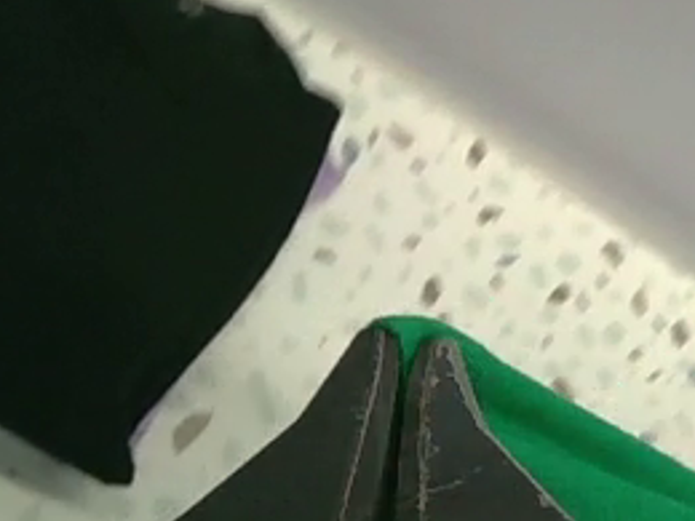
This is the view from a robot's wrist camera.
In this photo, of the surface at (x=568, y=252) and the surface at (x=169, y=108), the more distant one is the surface at (x=568, y=252).
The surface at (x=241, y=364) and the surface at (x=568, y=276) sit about 26 centimetres from each other.
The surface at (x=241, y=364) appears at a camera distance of 58 centimetres.
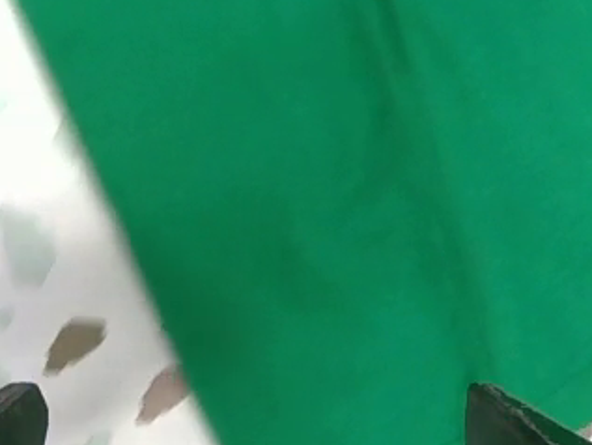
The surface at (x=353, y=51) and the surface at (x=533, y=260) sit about 10 centimetres from each other.
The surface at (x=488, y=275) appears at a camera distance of 24 centimetres.
